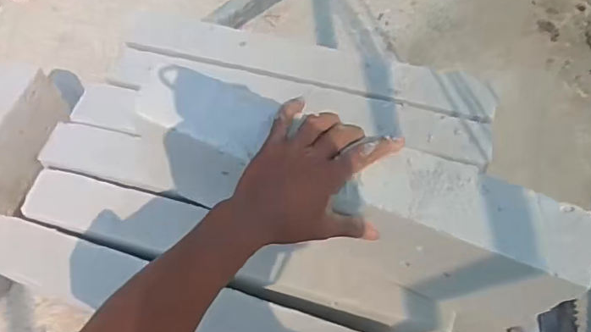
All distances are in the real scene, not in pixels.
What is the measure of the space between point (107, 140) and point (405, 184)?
47.2 centimetres

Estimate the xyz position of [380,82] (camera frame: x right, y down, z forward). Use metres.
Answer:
(0.133, -0.126, 0.809)

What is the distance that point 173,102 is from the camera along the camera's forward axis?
0.54 m

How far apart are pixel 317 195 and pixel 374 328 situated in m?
0.30

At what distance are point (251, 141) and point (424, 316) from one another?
0.32m

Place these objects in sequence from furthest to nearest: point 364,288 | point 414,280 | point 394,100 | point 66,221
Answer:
point 394,100 → point 66,221 → point 364,288 → point 414,280

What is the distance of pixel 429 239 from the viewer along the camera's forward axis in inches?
18.85

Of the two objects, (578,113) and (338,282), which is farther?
(578,113)

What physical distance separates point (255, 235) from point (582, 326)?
25.95 inches

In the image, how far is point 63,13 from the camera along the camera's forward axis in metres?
1.25

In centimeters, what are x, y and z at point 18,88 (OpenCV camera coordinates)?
(-44.0, -11.9, 84.1)

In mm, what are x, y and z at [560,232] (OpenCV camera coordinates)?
(236, 60, 444)

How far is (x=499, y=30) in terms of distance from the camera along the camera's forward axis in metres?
1.18

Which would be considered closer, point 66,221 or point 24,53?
point 66,221

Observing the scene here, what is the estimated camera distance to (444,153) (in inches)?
29.69

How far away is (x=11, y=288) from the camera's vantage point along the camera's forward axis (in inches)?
34.24

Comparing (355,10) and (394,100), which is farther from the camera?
(355,10)

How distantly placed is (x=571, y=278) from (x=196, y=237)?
319 mm

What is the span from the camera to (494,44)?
1154mm

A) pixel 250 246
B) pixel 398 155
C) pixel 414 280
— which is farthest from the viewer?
pixel 414 280

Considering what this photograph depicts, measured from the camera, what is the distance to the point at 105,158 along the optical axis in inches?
29.44

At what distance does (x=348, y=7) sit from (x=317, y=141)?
784mm

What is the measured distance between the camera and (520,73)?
1.09 meters
